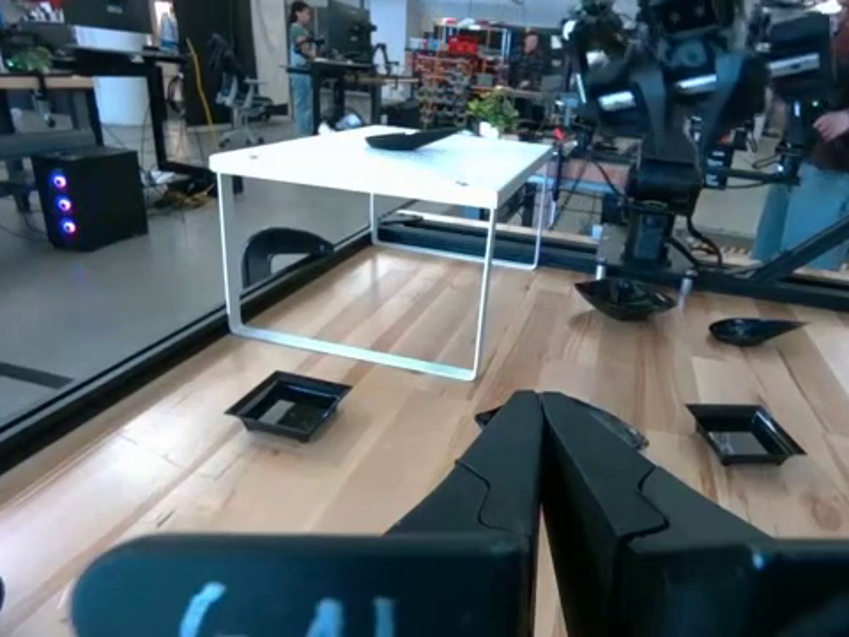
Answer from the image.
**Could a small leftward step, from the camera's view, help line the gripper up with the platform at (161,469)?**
Yes

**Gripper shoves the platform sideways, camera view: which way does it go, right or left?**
Left

